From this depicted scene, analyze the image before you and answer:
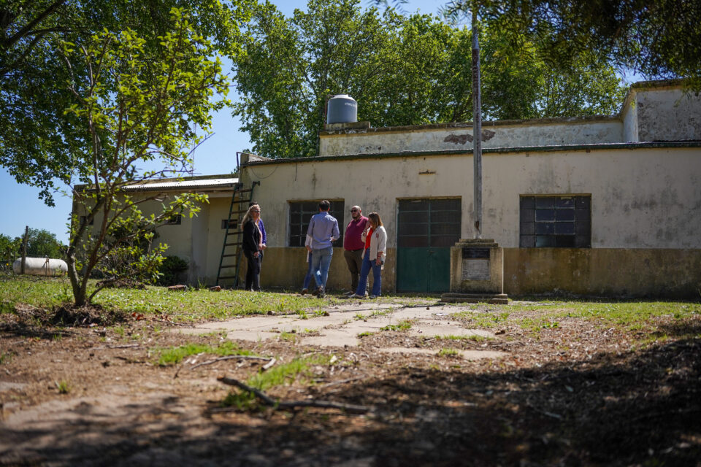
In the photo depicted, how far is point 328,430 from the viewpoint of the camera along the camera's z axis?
2461 millimetres

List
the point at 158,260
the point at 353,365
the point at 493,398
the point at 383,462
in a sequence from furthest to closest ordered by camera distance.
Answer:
the point at 158,260 > the point at 353,365 > the point at 493,398 > the point at 383,462

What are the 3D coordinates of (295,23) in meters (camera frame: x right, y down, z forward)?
(-3.32, -12.66, 34.06)

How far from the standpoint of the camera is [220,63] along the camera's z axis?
19.2ft

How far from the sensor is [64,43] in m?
5.64

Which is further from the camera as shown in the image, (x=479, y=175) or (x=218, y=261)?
(x=218, y=261)

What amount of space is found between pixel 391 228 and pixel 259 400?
12.3 m

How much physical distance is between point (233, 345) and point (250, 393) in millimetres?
1521

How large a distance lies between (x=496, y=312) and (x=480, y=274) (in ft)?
8.90

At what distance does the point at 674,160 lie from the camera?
1330 centimetres

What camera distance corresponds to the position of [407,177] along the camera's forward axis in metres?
15.1

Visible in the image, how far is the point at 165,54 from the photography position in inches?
230

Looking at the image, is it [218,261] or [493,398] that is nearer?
[493,398]

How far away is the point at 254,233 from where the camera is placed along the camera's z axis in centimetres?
1173

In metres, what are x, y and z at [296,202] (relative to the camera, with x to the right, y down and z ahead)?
(-1.54, -0.89, 16.22)

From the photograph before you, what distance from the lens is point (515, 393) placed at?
3.17m

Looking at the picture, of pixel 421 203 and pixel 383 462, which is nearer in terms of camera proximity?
pixel 383 462

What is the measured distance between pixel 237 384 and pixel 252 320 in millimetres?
3379

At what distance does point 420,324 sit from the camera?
6520 millimetres

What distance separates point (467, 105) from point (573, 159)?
66.4ft

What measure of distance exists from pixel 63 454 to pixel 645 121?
54.0ft

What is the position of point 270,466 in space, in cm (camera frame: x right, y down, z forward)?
(-29, 85, 205)

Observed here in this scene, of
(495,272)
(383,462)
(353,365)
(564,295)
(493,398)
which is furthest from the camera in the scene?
(564,295)
